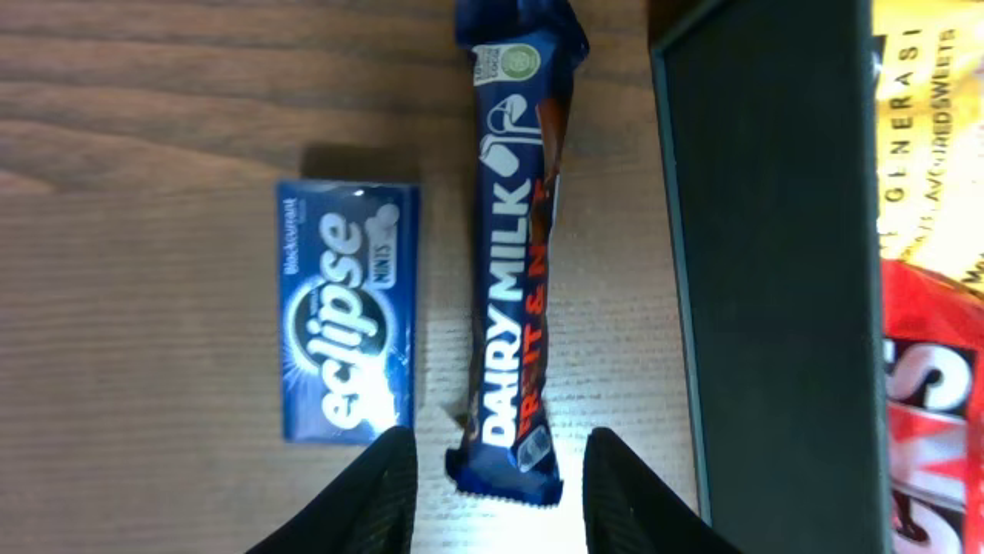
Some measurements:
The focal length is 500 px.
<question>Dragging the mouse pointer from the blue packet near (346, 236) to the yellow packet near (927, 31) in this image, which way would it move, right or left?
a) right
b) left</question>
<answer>a</answer>
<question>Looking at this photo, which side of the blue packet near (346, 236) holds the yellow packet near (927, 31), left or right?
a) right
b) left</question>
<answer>a</answer>
